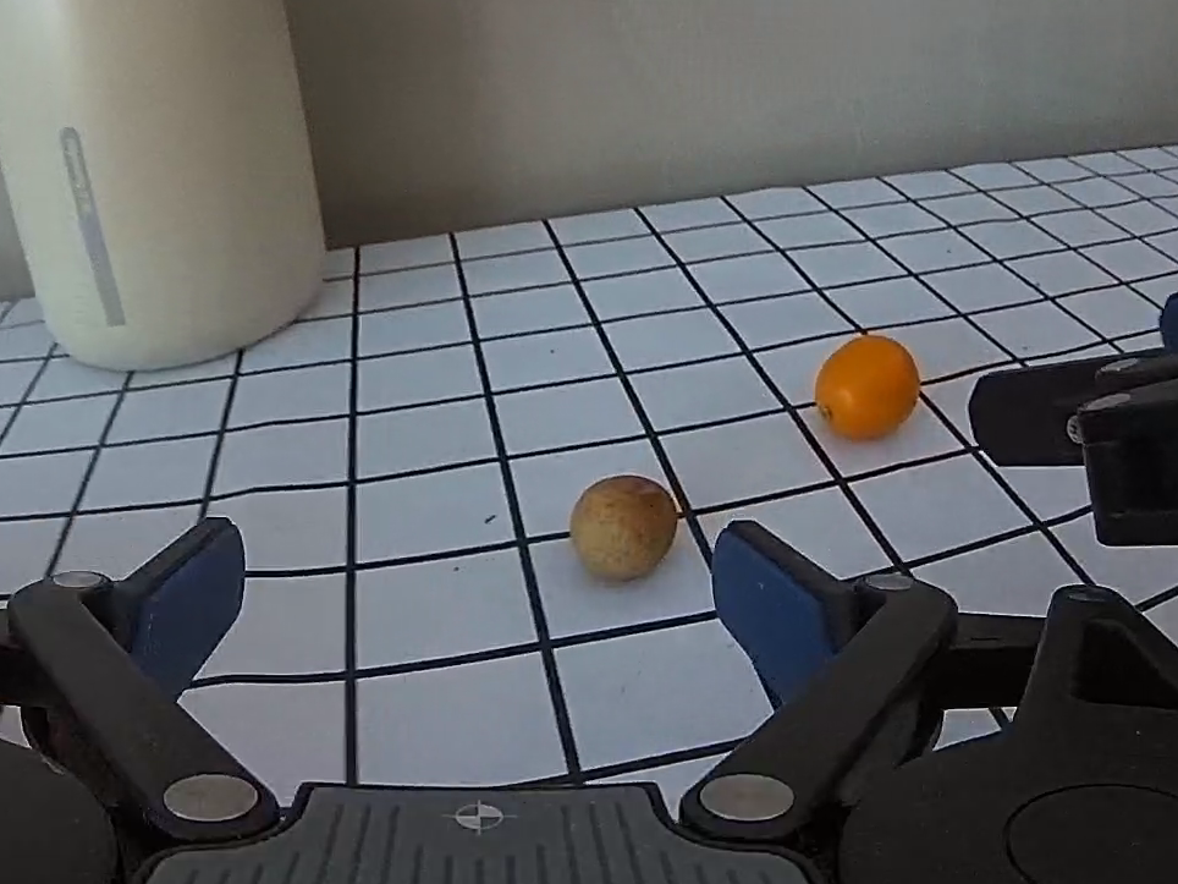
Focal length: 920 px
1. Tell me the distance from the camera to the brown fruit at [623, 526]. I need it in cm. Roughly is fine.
22
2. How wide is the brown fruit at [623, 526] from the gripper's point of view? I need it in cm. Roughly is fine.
3
